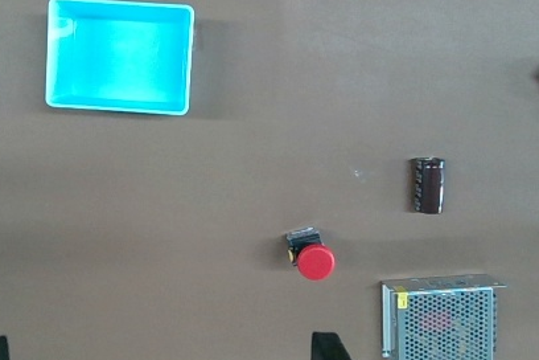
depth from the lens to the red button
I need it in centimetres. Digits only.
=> 52.7
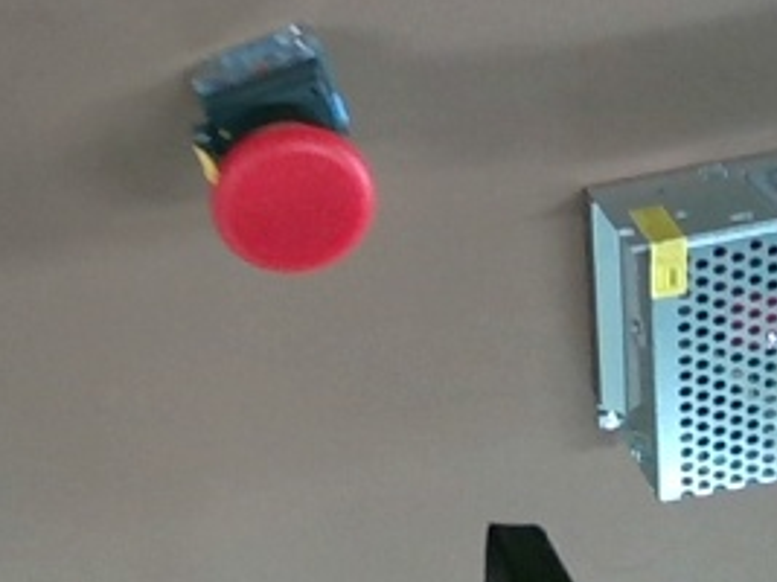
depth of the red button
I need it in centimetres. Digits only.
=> 26.4
